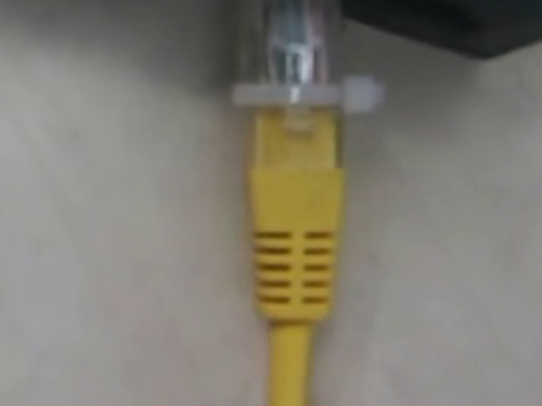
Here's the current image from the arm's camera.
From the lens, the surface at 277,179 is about 0.115 metres away.
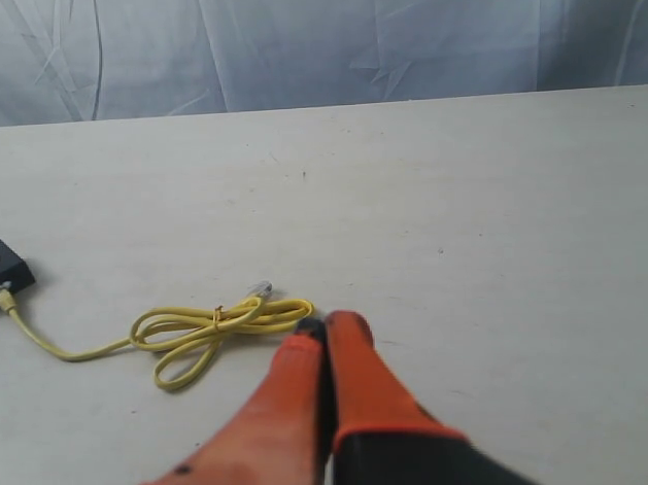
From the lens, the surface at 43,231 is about 0.485 metres away.
